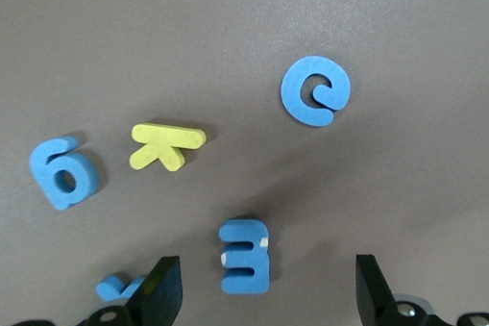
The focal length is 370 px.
> Edge to edge, how wide is the small blue foam letter at <244, 257>? Use cm. Roughly is fine.
Around 2 cm, I'd say.
> Tell me the actual length of the small blue foam letter at <244, 257>. Use cm. Roughly is fine.
I'd guess 4 cm.
> Guess how far the small blue foam letter at <244, 257> is from the lens. Use cm. Roughly is fine.
It's about 18 cm away.
